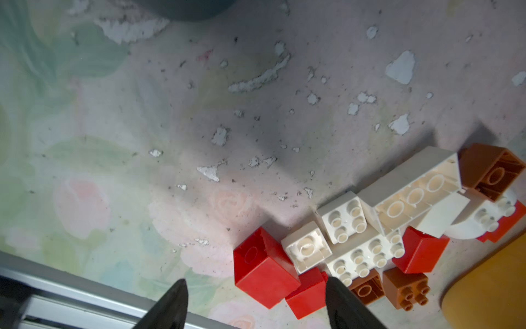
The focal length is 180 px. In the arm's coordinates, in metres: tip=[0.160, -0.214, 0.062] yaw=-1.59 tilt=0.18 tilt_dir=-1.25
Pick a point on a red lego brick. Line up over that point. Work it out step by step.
Red lego brick: pixel (265, 275)
Where the gripper would land: (242, 219)
Error right in the picture: about 0.011 m
Error up in the picture: about -0.023 m
Picture right, in the arm's axes = (cos(yaw), sin(yaw)) = (cos(-1.59), sin(-1.59)) = (-0.019, -1.000)
Picture up, in the arm's axes = (-sin(yaw), cos(yaw)) = (1.000, -0.019)
Move = error right * picture right + error up * picture up = 0.011 * (-0.019, -1.000) + (-0.023) * (1.000, -0.019) = (-0.023, -0.011) m
Goal = tip + move = (0.160, -0.214) + (-0.023, -0.011) = (0.137, -0.225) m
Distance to move = sqrt((-0.023)^2 + (-0.011)^2) = 0.025 m
Already lined up (within 0.02 m)? 0.025 >= 0.02, so no
